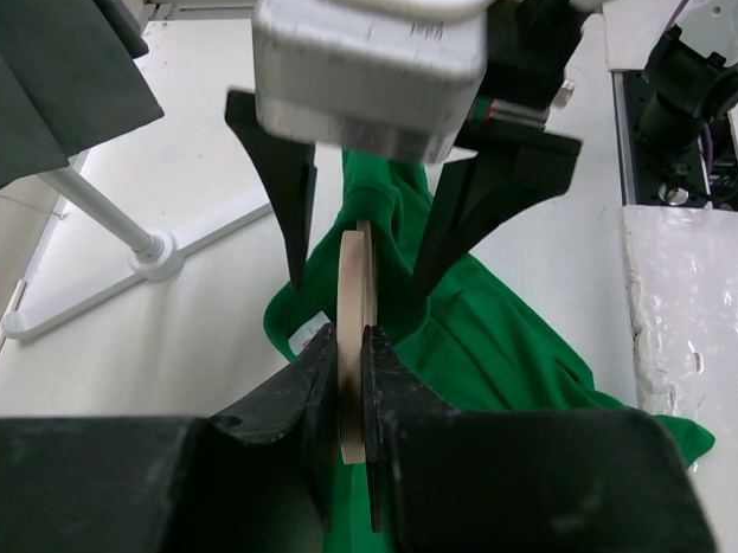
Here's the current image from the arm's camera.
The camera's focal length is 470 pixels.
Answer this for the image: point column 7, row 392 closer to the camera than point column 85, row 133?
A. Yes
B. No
B
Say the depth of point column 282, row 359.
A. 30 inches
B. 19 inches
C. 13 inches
B
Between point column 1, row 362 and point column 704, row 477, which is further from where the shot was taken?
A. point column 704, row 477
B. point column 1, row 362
B
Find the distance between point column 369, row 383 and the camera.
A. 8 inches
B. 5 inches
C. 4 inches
C
